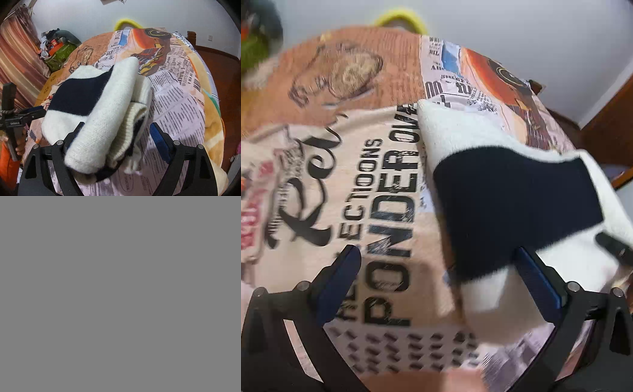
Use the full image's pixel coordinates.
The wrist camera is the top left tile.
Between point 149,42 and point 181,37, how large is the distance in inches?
9.27

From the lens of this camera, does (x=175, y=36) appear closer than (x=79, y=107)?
No

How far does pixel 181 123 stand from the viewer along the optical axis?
110mm

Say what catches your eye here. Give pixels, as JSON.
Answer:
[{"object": "folded sweater", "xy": [96, 111]}]

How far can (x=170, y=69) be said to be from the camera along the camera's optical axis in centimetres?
19.0

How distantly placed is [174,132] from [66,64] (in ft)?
2.530

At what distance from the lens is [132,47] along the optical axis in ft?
1.254

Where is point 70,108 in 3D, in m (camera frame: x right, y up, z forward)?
(-0.085, -0.015, 0.151)

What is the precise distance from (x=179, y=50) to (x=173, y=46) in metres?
0.043

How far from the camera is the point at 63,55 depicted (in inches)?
47.31

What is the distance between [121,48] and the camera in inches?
14.08

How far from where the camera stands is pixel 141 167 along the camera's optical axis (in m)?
0.112

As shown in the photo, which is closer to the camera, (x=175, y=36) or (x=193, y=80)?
(x=193, y=80)

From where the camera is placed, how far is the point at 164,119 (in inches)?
5.17

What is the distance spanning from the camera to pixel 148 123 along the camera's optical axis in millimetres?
145

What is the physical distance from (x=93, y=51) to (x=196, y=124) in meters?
0.534

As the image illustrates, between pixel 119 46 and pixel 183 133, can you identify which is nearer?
pixel 183 133

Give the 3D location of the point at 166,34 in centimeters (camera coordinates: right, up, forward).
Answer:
(23.8, 31.6, 32.2)
